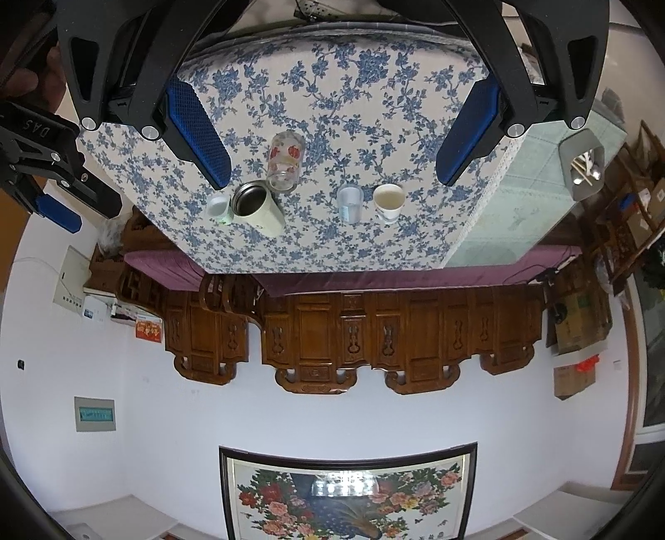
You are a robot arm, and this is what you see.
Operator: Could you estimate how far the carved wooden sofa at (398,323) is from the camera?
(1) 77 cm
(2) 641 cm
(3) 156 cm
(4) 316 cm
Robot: (3)
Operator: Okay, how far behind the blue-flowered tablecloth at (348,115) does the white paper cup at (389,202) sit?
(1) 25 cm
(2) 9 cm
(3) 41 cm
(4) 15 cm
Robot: (4)
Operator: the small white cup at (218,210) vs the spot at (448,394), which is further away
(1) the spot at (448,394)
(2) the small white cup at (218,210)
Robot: (1)
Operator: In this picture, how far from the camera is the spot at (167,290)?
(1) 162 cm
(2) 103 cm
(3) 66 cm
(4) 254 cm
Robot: (1)
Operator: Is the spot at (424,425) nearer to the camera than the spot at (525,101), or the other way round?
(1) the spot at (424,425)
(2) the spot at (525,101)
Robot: (2)
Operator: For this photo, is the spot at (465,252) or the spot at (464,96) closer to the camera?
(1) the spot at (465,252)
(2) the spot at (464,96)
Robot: (2)
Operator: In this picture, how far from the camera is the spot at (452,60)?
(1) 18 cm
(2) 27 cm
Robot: (2)
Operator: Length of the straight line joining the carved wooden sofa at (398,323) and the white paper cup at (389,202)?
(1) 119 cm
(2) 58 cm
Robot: (1)
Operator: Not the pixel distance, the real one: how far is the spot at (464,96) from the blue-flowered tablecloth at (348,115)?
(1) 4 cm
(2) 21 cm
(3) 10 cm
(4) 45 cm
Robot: (2)
